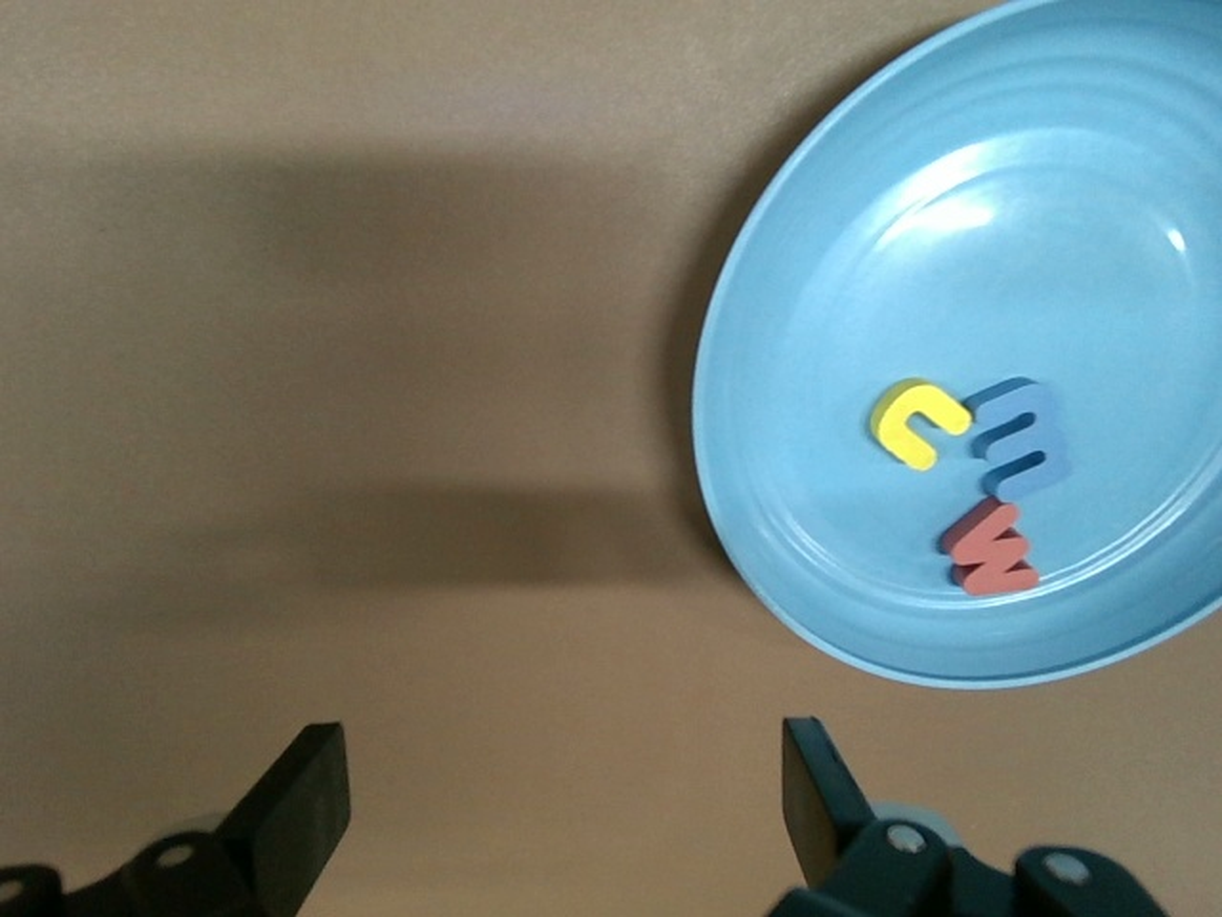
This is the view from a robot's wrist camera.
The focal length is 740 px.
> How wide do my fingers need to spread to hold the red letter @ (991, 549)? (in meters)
0.024 m
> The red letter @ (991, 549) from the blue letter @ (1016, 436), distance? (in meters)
0.038 m
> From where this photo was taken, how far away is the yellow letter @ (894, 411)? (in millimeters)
215 mm
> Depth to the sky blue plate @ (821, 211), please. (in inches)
7.6 in
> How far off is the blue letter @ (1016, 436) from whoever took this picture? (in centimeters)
22.0 cm
